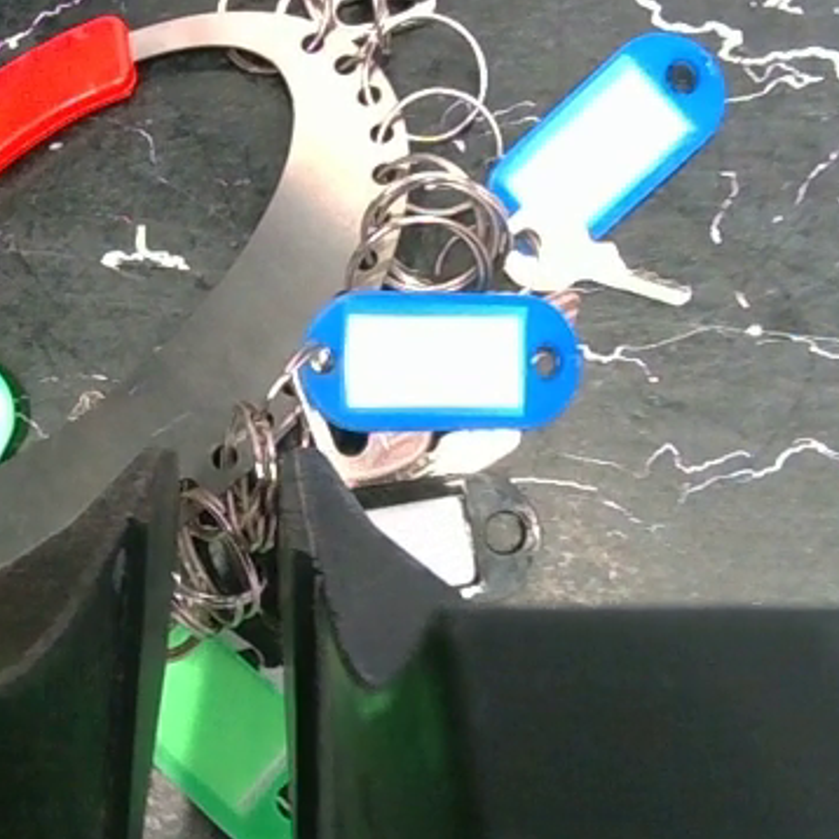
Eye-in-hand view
What's the grasp width for the blue tag at x=437, y=362? A rough figure will do.
2 cm.
